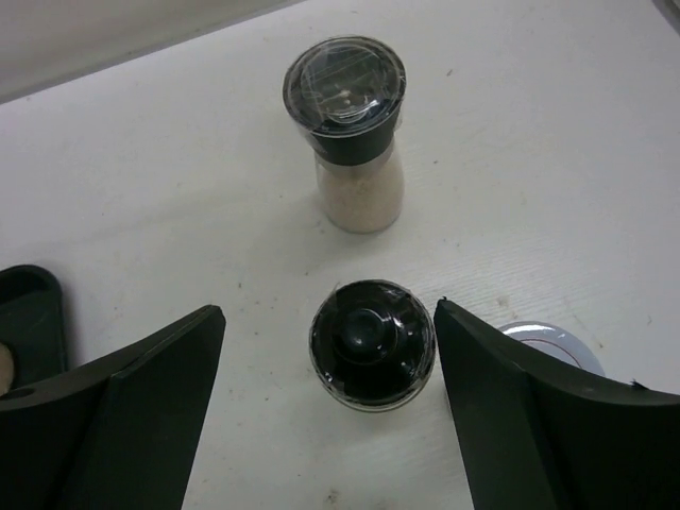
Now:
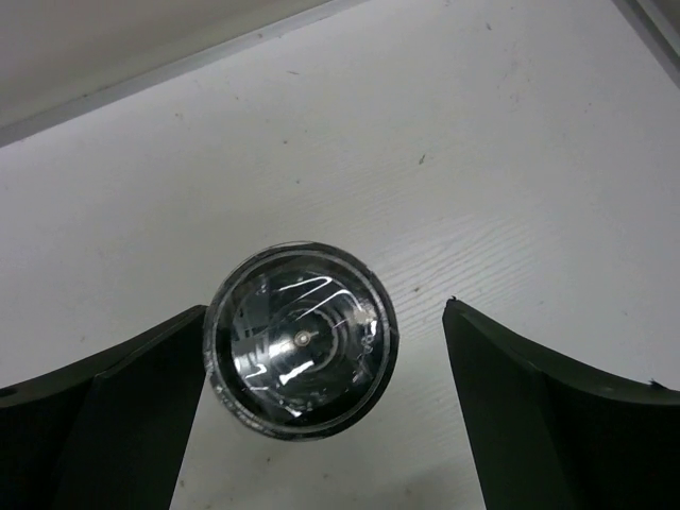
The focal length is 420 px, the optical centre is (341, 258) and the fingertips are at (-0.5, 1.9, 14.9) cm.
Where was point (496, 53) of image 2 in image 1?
out of view
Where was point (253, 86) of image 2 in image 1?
[323, 20]
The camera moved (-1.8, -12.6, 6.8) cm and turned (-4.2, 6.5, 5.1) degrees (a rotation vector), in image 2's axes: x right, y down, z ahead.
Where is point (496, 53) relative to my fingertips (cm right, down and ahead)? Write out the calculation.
In image 1: out of view, so can't triangulate
Depth by eye ≈ 30.4 cm
Right of the camera ≈ 11.4 cm
Down from the camera ≈ -15.1 cm
From the fingertips = (right, down, depth) − fingertips = (11.4, -15.1, 30.4) − (-0.5, 1.9, 14.9) = (11.9, -17.0, 15.5) cm
Is that point where the fingertips would close? no
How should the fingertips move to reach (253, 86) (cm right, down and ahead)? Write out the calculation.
In image 1: (323, 20)
Lens distortion: small
Without the rotation = (323, 20) rotated by (4.2, -6.5, -5.1) degrees = (249, -22)
Shift in y = -22 − 86 = -108 px
Pixels from centre = -22 − 258 = -280 px
Depth = (focal length × move down − pixels from centre × move ahead) / shift = (420 × (-12.6) − (-280) × 6.8) / (-108) = (-5292 − (-1904)) / (-108) = -3388 / (-108) = 31.4 cm
Right of the camera ≈ -6.7 cm
Down from the camera ≈ -13.0 cm
From the fingertips = (right, down, depth) − fingertips = (-6.7, -13.0, 31.4) − (-0.5, 1.9, 14.9) = (-6.2, -14.9, 16.5) cm
Is that point where the fingertips would close? no
